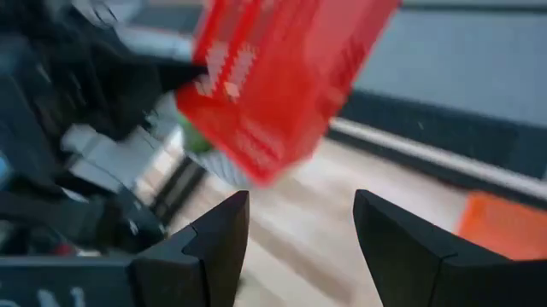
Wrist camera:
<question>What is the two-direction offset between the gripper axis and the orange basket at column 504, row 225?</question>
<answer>27.6 centimeters right and 14.7 centimeters down</answer>
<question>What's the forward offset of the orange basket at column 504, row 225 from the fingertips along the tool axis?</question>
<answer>Approx. 19.2 centimeters</answer>
